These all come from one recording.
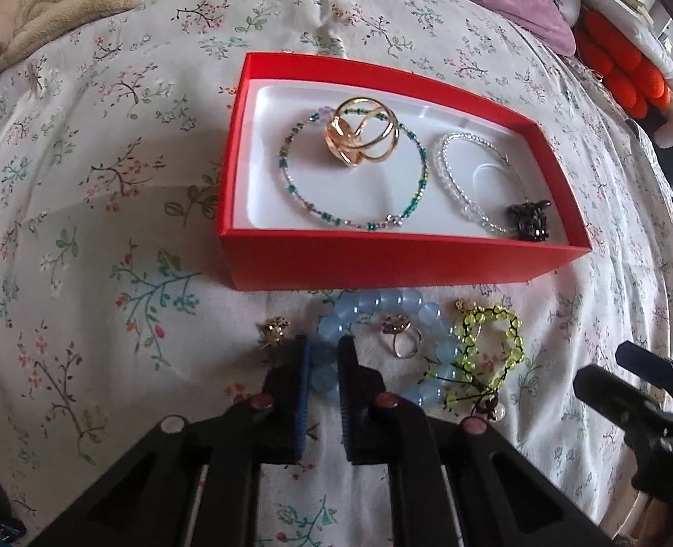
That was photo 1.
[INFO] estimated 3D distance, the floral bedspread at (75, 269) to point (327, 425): 14.6cm
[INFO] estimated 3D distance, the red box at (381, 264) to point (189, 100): 15.5cm
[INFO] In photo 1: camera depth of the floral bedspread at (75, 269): 10.4cm
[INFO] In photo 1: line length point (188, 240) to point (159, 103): 10.8cm
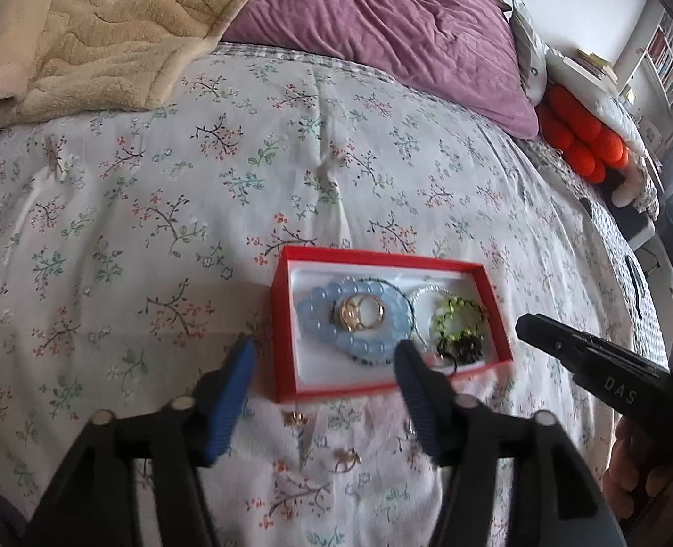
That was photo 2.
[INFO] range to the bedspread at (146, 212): 21.2cm
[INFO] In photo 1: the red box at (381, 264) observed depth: 10.5cm
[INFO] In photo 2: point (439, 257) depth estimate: 30.3cm
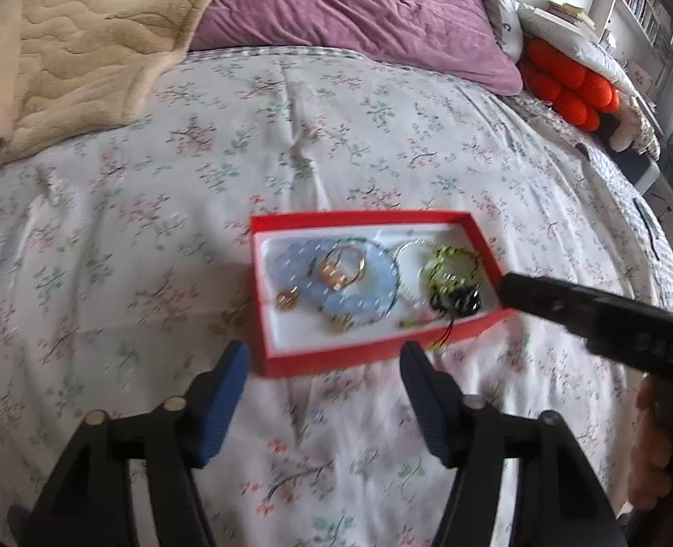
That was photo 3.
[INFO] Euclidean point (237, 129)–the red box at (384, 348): 26.9cm
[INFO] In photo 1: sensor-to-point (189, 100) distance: 14.2cm
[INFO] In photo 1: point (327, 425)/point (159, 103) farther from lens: point (159, 103)
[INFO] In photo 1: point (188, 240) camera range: 11.8cm
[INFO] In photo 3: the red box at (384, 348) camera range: 17.1cm
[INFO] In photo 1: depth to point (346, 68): 11.1cm
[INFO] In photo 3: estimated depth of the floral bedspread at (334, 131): 30.2cm
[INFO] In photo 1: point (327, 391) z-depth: 11.8cm
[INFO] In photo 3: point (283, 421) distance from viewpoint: 16.7cm
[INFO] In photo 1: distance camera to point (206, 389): 10.5cm
